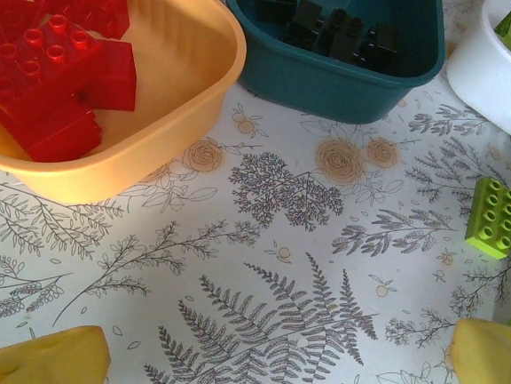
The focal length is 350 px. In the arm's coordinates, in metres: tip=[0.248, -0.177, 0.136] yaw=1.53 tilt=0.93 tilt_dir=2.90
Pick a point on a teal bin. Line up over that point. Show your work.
Teal bin: pixel (309, 82)
Spot straight below the gripper: (224, 361)
Error right in the image ≈ 0.045 m
Error up in the image ≈ 0.179 m
Image right, in the arm's axes = (cos(yaw), sin(yaw)) = (cos(1.53), sin(1.53)) = (0.041, 0.999)
Image up, in the arm's axes = (-sin(yaw), cos(yaw)) = (-0.999, 0.041)
Move = error right * image right + error up * image up = 0.045 * (0.041, 0.999) + 0.179 * (-0.999, 0.041) = (-0.177, 0.052) m
Target = tip + move = (0.248, -0.177) + (-0.177, 0.052) = (0.071, -0.125) m
Length of the move = sqrt((-0.177)^2 + 0.052^2) = 0.184 m
Lined up before the move (within 0.02 m)? 0.184 >= 0.02, so no
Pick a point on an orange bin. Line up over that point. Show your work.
Orange bin: pixel (189, 44)
Spot straight below the gripper: (224, 361)
Error right in the image ≈ -0.041 m
Error up in the image ≈ 0.216 m
Image right, in the arm's axes = (cos(yaw), sin(yaw)) = (cos(1.53), sin(1.53)) = (0.041, 0.999)
Image up, in the arm's axes = (-sin(yaw), cos(yaw)) = (-0.999, 0.041)
Move = error right * image right + error up * image up = -0.041 * (0.041, 0.999) + 0.216 * (-0.999, 0.041) = (-0.217, -0.032) m
Target = tip + move = (0.248, -0.177) + (-0.217, -0.032) = (0.031, -0.209) m
Length of the move = sqrt((-0.217)^2 + (-0.032)^2) = 0.219 m
Lined up before the move (within 0.02 m)? 0.219 >= 0.02, so no
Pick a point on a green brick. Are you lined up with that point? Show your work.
Green brick: pixel (491, 224)
Spot straight below the gripper: (224, 361)
Error right in the image ≈ 0.204 m
Error up in the image ≈ 0.099 m
Image right, in the arm's axes = (cos(yaw), sin(yaw)) = (cos(1.53), sin(1.53)) = (0.041, 0.999)
Image up, in the arm's axes = (-sin(yaw), cos(yaw)) = (-0.999, 0.041)
Move = error right * image right + error up * image up = 0.204 * (0.041, 0.999) + 0.099 * (-0.999, 0.041) = (-0.091, 0.208) m
Target = tip + move = (0.248, -0.177) + (-0.091, 0.208) = (0.157, 0.031) m
Length of the move = sqrt((-0.091)^2 + 0.208^2) = 0.227 m
Lined up (within 0.02 m)? 0.227 >= 0.02, so no
